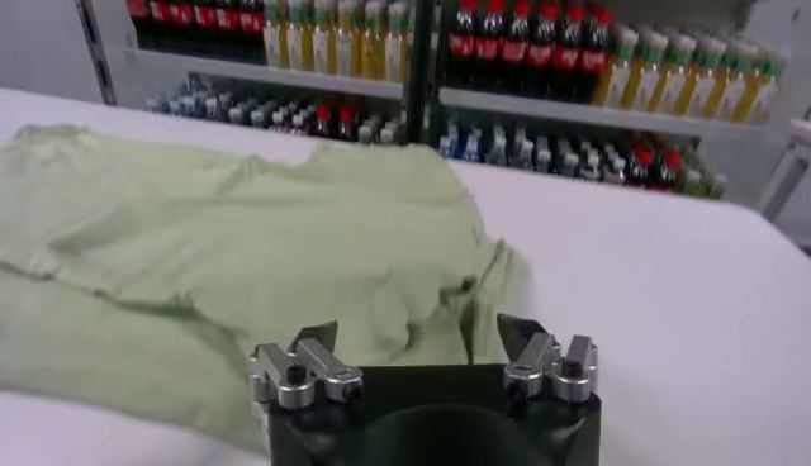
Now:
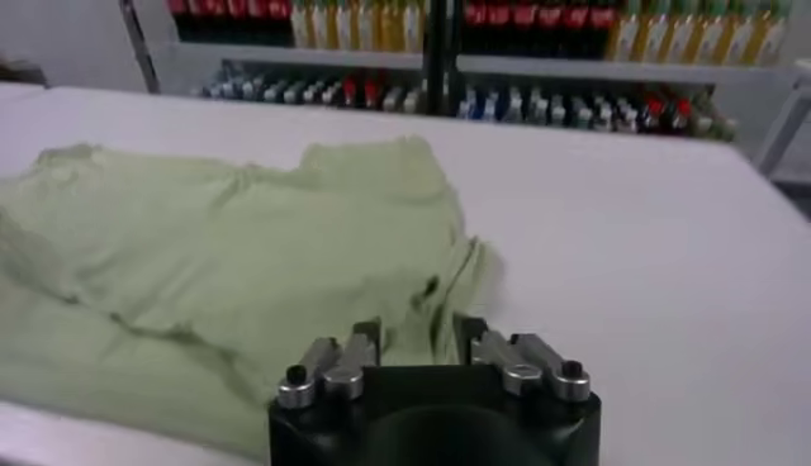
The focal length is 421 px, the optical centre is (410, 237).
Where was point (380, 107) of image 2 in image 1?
[355, 135]
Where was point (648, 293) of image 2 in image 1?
[702, 432]
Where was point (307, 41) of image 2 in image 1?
[279, 59]
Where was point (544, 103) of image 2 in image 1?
[529, 144]
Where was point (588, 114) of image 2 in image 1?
[575, 159]
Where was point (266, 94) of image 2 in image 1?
[232, 112]
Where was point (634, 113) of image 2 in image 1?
[622, 161]
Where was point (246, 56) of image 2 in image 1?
[212, 70]
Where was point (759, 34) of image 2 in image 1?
[751, 92]
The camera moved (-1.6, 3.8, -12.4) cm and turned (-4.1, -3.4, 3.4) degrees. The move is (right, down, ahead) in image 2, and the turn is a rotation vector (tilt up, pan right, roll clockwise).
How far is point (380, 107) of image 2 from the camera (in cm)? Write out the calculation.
Match in image 1: (355, 135)
Lens distortion: small
Corrected for the turn = (355, 135) rotated by (4.1, 3.4, -3.4) degrees = (372, 106)
Parallax in x = 372 - 380 = -8 px, too small to triangulate
Estimated depth ≈ 144.6 cm
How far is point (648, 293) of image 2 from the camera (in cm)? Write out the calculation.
Match in image 1: (702, 432)
Lens distortion: small
Corrected for the turn = (702, 432) rotated by (4.1, 3.4, -3.4) degrees = (742, 386)
Parallax in x = 742 - 648 = 94 px
Pixels from centre = 742 - 410 = 332 px
Depth = (focal length · move right - pixels from centre · move ahead) / parallax = (421 · (-1.6) - 332 · (-12.4)) / 94 = (-673.6 - (-4116.8)) / 94 = 3443.2 / 94 = 36.6 cm
